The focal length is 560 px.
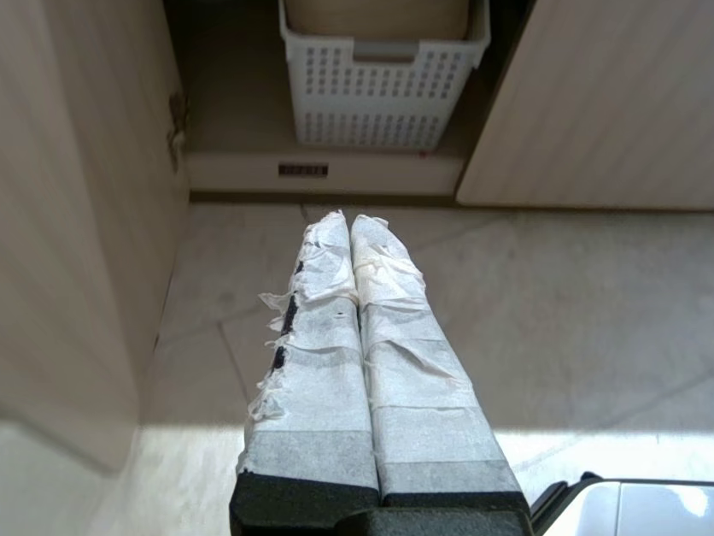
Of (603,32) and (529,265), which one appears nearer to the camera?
(603,32)

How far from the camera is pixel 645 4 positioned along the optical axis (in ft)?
1.86

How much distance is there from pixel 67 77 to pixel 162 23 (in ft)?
0.91

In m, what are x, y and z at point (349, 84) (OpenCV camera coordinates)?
(-0.012, -0.238, 0.721)

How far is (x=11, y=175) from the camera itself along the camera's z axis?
32.9 centimetres

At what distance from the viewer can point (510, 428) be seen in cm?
73.2

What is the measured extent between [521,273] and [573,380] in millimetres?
170

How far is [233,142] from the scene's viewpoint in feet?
2.68

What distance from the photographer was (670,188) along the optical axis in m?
0.83

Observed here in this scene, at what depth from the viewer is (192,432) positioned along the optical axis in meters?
0.68

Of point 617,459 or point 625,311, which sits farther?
point 625,311

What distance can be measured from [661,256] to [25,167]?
2.857 ft

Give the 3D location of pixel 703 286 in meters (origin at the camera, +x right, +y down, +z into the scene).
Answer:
(0.508, 0.028, 0.866)

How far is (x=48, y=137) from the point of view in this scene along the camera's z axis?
1.229 ft

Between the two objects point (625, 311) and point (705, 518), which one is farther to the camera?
point (625, 311)

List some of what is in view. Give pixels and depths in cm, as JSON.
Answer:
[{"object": "glossy grey-white body panel", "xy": [711, 519], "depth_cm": 44.6}]

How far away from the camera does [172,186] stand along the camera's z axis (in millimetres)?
700

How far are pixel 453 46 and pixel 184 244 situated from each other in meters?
0.46
